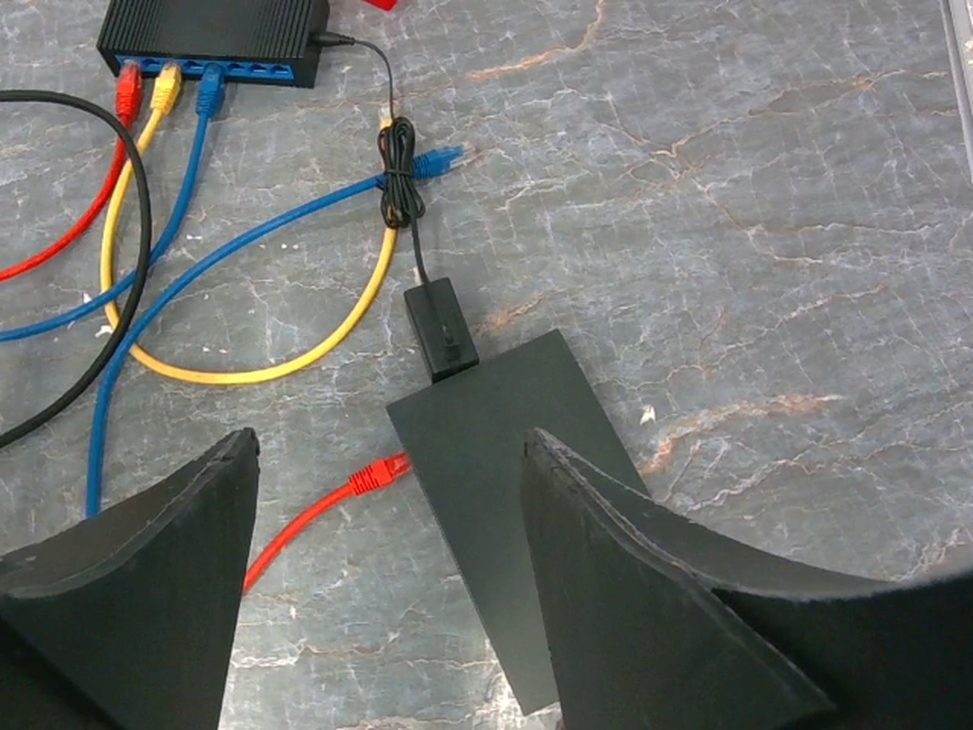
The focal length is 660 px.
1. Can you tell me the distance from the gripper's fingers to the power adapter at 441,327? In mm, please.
193 millimetres
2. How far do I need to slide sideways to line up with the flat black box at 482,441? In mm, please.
right by 46 millimetres
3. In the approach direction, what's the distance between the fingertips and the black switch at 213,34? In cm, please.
34.6 centimetres
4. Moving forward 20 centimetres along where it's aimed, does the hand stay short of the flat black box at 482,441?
no
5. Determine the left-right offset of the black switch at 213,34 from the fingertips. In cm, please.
left by 11.4 centimetres
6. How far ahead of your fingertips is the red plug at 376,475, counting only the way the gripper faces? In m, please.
0.090 metres
